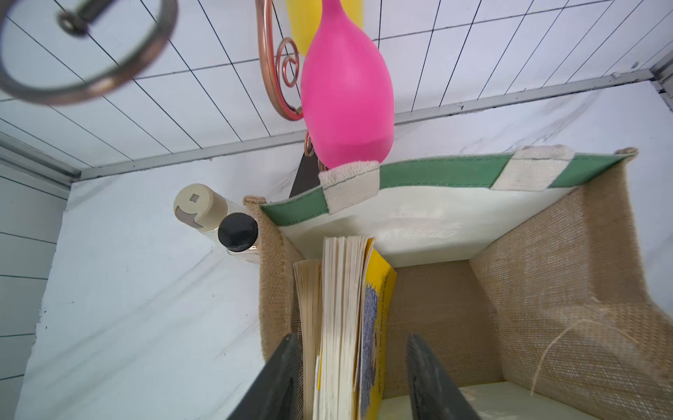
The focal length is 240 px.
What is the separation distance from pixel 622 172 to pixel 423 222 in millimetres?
126

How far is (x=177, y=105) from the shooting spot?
0.37m

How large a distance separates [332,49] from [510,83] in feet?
1.45

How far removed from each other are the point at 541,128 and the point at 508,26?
0.18 m

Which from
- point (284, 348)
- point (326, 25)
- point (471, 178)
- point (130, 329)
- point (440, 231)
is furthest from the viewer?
point (130, 329)

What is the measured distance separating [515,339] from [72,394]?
1.847 feet

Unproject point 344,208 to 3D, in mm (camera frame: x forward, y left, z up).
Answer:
(164, 3, 2)

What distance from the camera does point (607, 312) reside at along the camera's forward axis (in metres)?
0.15

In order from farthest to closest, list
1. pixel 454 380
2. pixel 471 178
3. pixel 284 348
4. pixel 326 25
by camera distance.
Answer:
pixel 454 380 > pixel 471 178 > pixel 326 25 > pixel 284 348

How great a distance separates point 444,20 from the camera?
1.028ft

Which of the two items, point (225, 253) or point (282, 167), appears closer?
point (225, 253)

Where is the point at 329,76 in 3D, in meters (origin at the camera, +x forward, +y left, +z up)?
(0.150, 0.012, 0.080)

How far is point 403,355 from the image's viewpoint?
0.31 metres

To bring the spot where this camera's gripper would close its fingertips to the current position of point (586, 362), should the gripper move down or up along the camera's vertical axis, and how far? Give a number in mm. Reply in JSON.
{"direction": "down", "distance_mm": 51}

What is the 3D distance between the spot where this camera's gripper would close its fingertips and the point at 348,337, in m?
0.04

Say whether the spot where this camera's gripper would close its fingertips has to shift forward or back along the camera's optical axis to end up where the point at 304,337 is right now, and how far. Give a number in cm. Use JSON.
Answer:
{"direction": "forward", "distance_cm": 4.6}

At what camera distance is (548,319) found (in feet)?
0.64

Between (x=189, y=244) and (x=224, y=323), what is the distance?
5.32 inches

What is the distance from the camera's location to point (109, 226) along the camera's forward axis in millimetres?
397

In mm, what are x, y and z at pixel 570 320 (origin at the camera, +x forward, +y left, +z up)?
(172, -162, -75)

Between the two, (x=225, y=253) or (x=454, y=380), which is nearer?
(x=454, y=380)

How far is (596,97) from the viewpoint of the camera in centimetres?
44.5

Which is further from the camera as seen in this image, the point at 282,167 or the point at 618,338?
the point at 282,167

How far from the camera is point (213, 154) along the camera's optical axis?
0.44 m

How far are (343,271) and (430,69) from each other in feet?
1.19

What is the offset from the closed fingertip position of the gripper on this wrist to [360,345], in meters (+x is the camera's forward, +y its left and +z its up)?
(0.045, -0.007, -0.024)

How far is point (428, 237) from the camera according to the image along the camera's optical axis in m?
0.25
